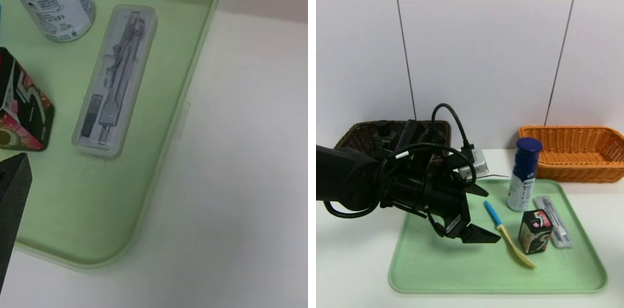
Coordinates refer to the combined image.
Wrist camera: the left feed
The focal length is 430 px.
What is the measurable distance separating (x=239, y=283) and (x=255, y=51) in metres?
0.174

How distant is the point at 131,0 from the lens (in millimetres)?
369

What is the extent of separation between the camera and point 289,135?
0.993 ft

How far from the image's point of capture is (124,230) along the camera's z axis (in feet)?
0.976

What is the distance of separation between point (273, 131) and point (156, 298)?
0.142 metres

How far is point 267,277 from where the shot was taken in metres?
0.270

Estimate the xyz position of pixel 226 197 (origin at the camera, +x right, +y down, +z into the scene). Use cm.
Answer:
(4.9, 3.0, 29.4)

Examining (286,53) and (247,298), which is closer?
(247,298)

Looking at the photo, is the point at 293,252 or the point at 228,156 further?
the point at 228,156

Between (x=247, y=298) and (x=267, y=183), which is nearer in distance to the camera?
(x=247, y=298)

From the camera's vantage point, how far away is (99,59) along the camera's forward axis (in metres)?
0.339

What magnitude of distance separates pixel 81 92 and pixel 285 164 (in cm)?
16.5

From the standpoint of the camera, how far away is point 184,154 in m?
0.312

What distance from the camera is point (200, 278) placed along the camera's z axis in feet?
0.910

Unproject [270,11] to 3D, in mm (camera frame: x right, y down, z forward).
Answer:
(91, -111, 343)

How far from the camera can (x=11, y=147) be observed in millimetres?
328
